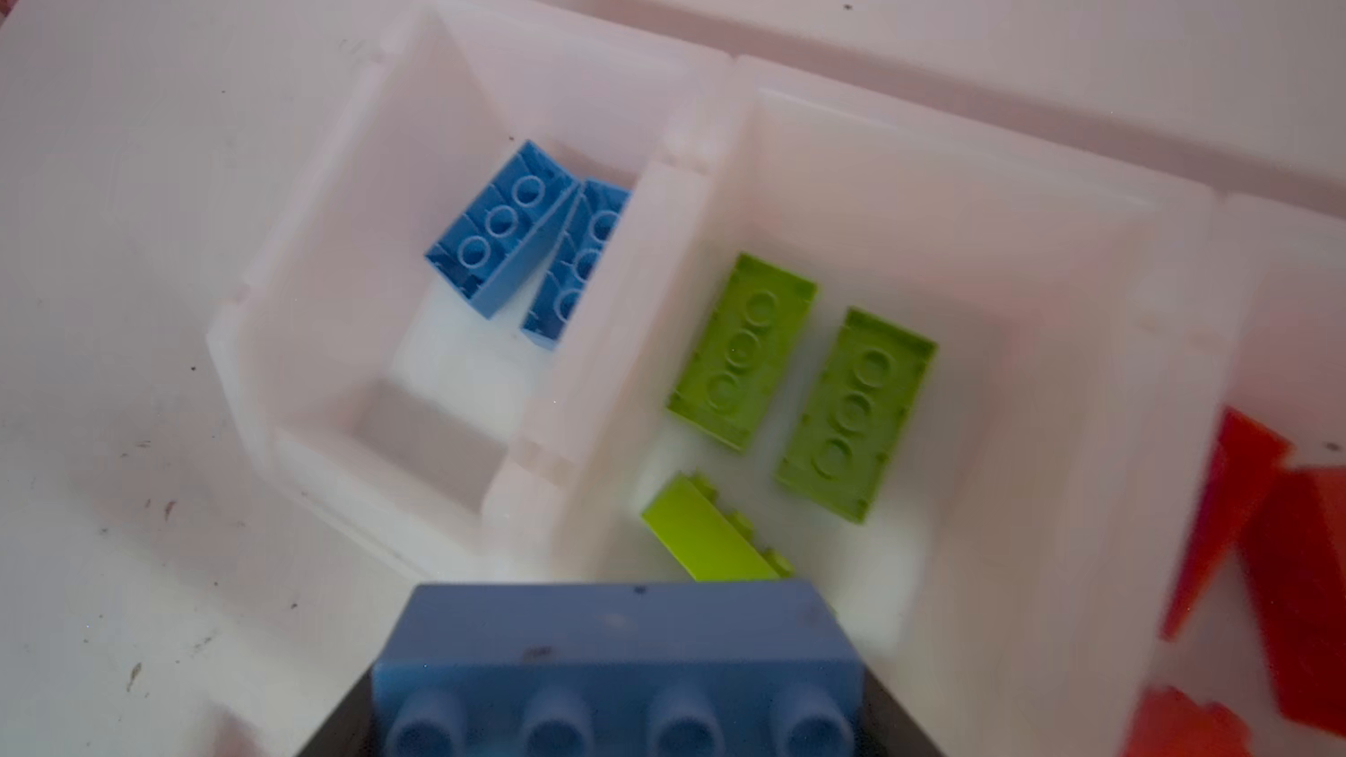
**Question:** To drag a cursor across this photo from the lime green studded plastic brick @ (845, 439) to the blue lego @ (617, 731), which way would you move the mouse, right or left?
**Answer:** left

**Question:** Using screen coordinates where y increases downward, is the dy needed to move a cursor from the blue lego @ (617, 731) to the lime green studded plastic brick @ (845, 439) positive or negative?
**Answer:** negative

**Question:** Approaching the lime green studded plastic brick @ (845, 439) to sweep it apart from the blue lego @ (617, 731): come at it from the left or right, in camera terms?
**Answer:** left

